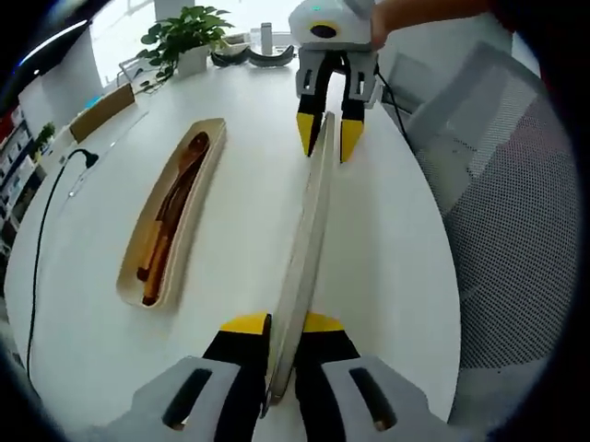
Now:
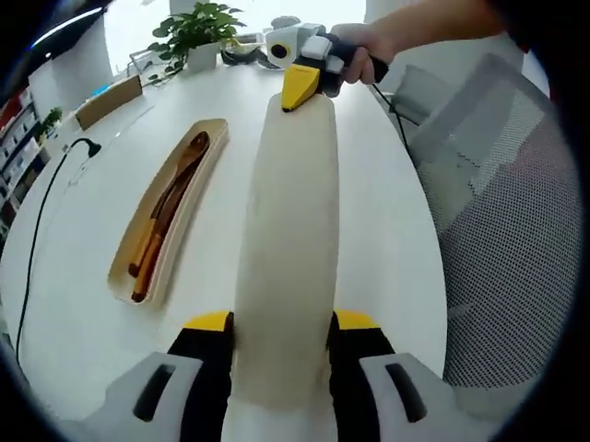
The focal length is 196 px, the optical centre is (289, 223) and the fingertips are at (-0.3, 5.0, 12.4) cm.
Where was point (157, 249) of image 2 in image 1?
[165, 251]
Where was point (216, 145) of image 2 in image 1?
[216, 144]
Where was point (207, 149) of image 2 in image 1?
[208, 149]
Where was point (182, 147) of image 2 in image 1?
[181, 149]
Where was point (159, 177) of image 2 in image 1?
[161, 180]
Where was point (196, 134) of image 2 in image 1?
[195, 135]
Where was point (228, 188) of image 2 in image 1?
[232, 185]
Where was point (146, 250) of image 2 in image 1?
[154, 253]
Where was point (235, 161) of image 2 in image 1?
[236, 159]
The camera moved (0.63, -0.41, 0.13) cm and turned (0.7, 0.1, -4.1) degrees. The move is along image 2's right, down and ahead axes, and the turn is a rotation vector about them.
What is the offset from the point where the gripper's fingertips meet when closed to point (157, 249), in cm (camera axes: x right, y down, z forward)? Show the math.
In image 1: (165, 251)
Lens distortion: too large to triangulate
Estimated depth ≈ 13.3 cm
Right of the camera ≈ -10.8 cm
Down from the camera ≈ 2.1 cm
From the fingertips = (right, down, depth) - fingertips = (-10.8, 2.1, 13.3) - (-0.3, 5.0, 12.4) = (-10.5, -2.9, 0.9) cm
Between the fingers? no
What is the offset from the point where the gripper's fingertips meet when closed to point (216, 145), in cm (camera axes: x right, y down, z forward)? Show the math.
In image 1: (216, 144)
Lens distortion: too large to triangulate
Estimated depth ≈ 20.4 cm
Right of the camera ≈ -8.5 cm
Down from the camera ≈ -9.2 cm
From the fingertips = (right, down, depth) - fingertips = (-8.5, -9.2, 20.4) - (-0.3, 5.0, 12.4) = (-8.2, -14.2, 8.0) cm
Between the fingers? no
